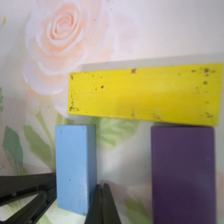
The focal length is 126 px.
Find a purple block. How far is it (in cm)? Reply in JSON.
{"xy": [182, 170], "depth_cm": 6.6}
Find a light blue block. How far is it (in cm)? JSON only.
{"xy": [75, 166], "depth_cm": 9.1}
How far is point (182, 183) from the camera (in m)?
0.066
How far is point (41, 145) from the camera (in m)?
0.124
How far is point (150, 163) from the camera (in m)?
0.085
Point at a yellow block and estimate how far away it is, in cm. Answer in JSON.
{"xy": [144, 93], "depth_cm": 7.2}
